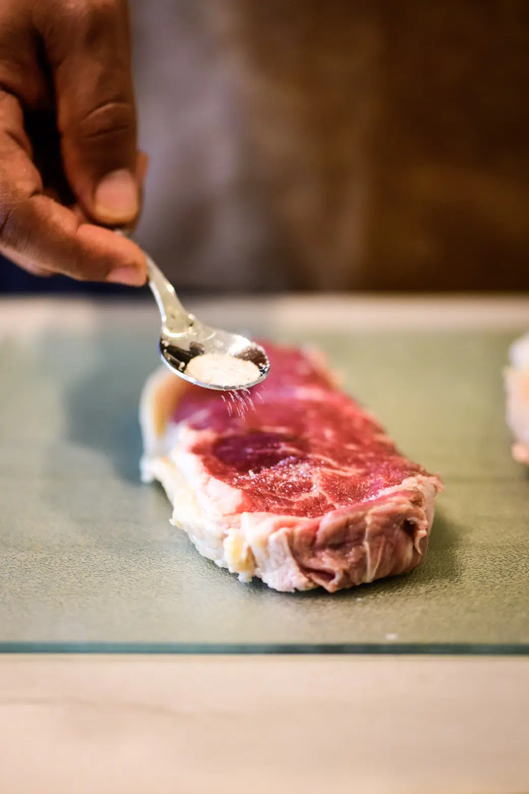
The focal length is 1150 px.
Operator: how far away is the raw steak at (287, 478) from the silver spoon at (197, 337)
[1] 63mm [2] 266mm [3] 129mm
Robot: [1]
